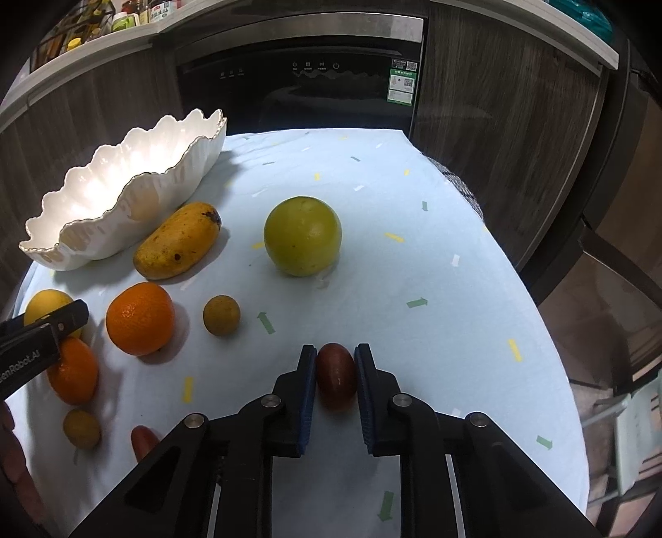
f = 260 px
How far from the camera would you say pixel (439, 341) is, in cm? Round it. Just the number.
13
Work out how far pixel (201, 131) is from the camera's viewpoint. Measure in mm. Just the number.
249
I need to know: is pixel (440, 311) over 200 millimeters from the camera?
no
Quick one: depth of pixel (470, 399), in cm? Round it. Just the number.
11
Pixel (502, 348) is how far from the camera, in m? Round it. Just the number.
0.13
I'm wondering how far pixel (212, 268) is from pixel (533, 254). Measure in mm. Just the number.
605
